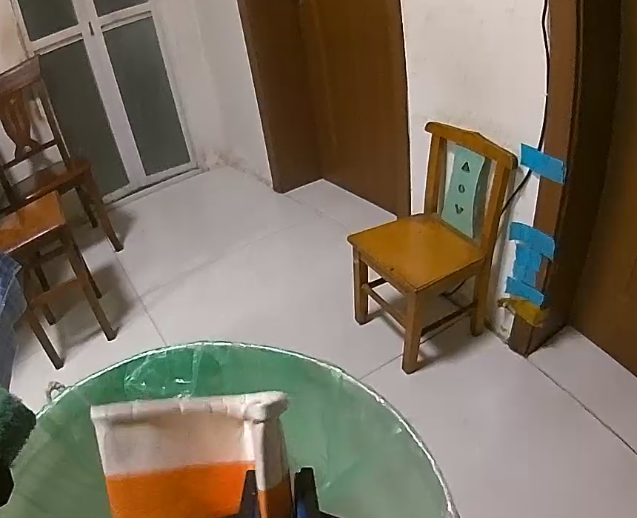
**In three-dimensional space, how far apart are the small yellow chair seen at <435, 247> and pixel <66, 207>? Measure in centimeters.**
175 cm

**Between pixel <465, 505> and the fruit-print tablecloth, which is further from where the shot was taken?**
I can't tell, because I don't see any fruit-print tablecloth.

